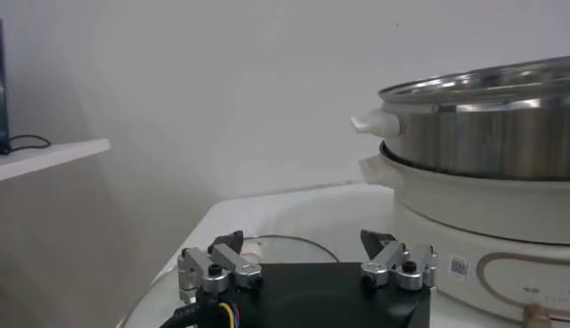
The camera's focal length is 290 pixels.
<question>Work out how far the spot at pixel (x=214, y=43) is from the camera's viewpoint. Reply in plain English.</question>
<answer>Depth: 0.641 m.</answer>
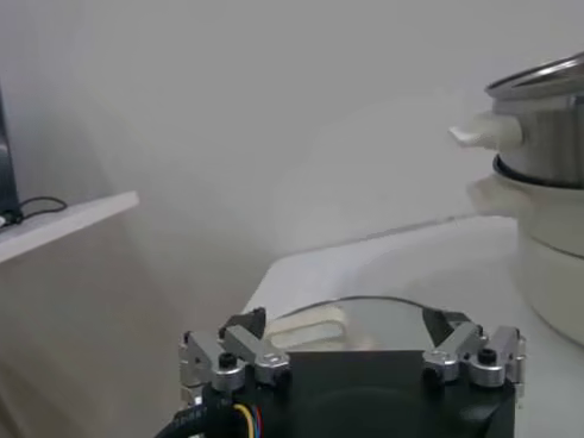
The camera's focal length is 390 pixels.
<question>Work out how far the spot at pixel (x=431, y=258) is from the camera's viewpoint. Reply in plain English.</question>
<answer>Depth: 0.545 m.</answer>
